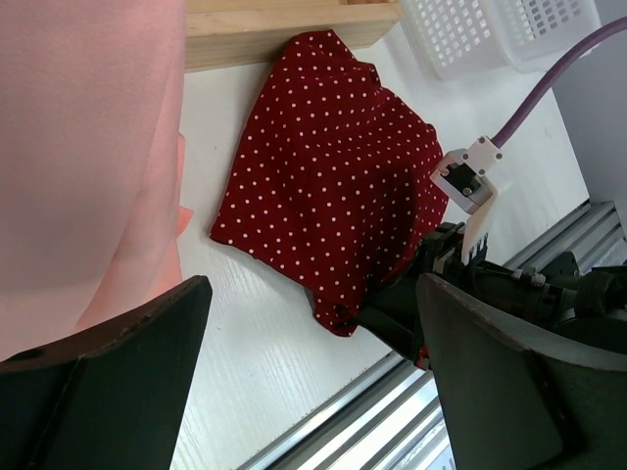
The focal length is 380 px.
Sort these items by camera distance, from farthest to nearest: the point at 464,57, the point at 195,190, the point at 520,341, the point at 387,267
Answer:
the point at 464,57, the point at 387,267, the point at 195,190, the point at 520,341

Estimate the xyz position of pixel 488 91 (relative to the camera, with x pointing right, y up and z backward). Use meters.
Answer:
(0.242, 0.197, -0.533)

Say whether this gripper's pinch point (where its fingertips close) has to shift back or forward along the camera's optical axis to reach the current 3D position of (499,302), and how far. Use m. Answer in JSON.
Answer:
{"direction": "forward", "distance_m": 0.101}

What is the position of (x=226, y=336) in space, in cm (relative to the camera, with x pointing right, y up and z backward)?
(-6.8, -8.0, -29.6)

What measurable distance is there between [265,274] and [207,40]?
18.3 centimetres

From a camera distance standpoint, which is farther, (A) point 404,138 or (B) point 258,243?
(A) point 404,138

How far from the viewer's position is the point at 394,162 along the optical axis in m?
0.358

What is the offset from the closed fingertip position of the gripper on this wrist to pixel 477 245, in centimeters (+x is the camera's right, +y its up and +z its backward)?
(11.1, 0.9, -10.7)

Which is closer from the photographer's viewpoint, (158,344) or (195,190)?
(158,344)

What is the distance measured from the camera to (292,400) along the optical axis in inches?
12.45

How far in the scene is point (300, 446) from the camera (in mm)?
318

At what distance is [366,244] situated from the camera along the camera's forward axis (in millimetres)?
338

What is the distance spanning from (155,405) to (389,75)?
420mm

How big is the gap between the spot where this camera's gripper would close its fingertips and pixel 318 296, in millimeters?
178

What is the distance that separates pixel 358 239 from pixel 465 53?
25.4 centimetres

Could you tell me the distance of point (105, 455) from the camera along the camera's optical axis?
7.9 cm

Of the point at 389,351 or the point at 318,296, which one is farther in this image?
the point at 389,351

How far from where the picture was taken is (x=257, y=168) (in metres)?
0.319

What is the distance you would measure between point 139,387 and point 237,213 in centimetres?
22.2

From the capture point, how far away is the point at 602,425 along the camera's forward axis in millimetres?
57

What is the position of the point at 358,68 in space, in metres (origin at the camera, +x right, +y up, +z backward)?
(0.040, 0.152, -0.353)

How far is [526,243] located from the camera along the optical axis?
533 millimetres

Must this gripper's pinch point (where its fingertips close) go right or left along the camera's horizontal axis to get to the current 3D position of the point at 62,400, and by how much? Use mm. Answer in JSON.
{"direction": "left", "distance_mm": 41}

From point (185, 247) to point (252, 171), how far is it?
0.081 meters

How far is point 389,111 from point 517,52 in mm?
331

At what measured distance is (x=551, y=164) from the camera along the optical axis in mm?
596

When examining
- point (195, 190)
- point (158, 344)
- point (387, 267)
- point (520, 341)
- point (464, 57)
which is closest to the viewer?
point (520, 341)
